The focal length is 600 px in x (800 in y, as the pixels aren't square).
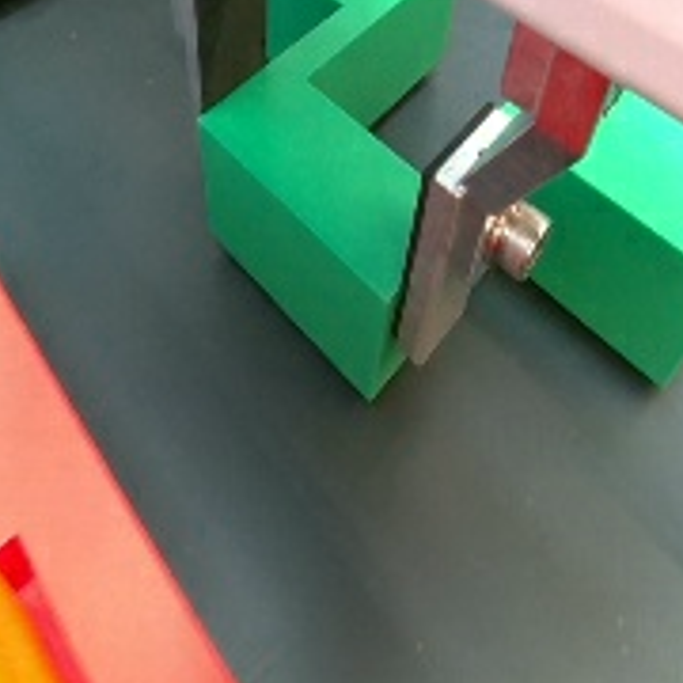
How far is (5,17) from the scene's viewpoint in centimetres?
21.6

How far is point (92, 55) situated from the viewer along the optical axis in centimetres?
20.9

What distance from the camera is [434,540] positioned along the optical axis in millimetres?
137

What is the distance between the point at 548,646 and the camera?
12.9 cm

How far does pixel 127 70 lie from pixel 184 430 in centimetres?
11.5

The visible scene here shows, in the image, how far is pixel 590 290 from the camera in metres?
0.17

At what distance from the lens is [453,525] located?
139 mm

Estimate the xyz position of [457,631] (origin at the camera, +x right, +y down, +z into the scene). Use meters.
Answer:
(0.024, 0.046, 0.128)

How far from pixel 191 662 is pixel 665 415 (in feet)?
0.44

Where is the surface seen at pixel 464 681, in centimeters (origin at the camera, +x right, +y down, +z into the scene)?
(2.5, 5.2, 12.4)

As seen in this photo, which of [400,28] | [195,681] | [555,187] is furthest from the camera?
[400,28]

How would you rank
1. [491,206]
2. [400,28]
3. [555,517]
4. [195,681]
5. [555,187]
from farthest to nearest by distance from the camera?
[400,28], [555,187], [555,517], [491,206], [195,681]

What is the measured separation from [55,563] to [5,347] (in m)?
0.03

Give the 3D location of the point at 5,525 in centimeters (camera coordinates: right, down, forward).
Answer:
(-4.5, 1.9, 7.5)

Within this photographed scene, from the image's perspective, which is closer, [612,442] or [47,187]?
[612,442]

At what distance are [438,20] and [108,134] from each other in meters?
0.12

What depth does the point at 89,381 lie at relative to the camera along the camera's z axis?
14.8 cm

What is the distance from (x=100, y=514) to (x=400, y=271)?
0.262 ft

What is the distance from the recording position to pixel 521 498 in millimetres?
144

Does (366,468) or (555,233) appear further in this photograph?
(555,233)

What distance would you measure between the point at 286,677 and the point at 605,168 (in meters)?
0.12

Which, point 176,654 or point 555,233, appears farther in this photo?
point 555,233

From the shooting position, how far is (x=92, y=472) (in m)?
0.08
